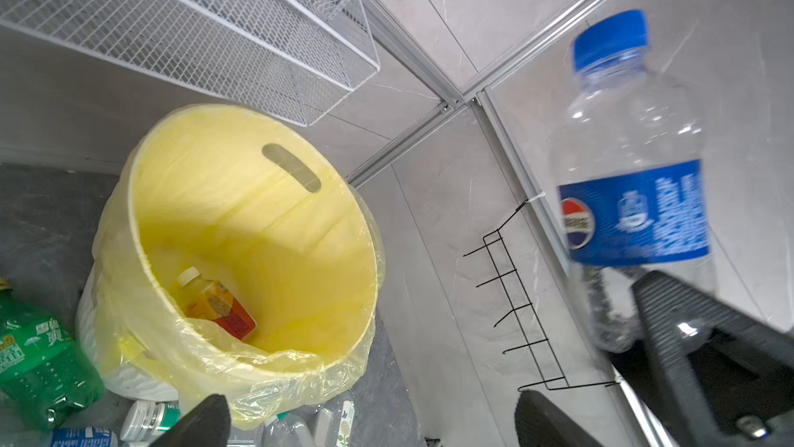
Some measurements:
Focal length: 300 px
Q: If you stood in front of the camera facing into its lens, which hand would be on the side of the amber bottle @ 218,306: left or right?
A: Right.
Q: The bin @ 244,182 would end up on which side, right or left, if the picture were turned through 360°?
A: Left.
